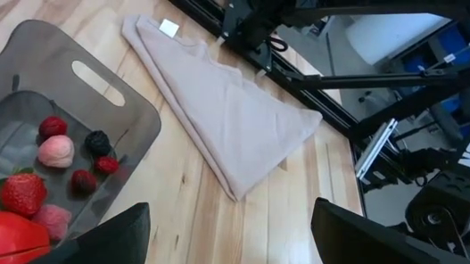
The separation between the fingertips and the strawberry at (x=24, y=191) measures 7.2 in.
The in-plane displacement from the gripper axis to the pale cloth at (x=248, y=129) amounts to 2.5 in right and 2.1 in down.
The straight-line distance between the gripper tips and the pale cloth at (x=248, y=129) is 14.7 in.
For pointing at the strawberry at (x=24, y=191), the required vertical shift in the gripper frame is down.
